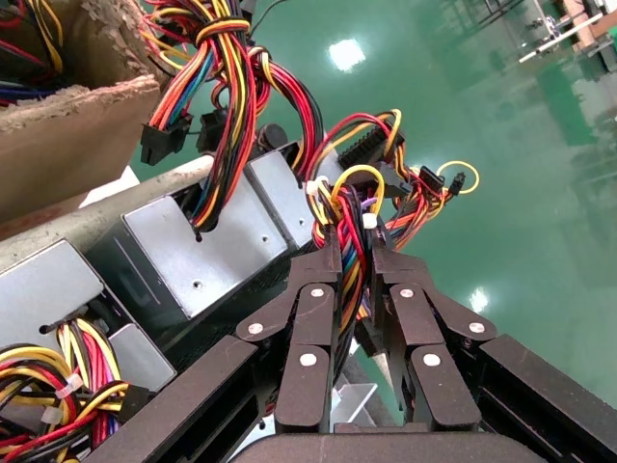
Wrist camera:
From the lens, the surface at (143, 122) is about 28.0 centimeters away.
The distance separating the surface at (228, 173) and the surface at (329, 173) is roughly 8.7 centimeters.
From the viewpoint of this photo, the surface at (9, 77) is 22.3 centimeters away.
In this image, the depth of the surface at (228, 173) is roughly 22.2 centimeters.
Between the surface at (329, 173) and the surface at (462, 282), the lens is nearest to the surface at (329, 173).
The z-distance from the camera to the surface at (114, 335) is 18.7 centimeters.
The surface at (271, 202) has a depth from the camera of 25.4 centimeters.
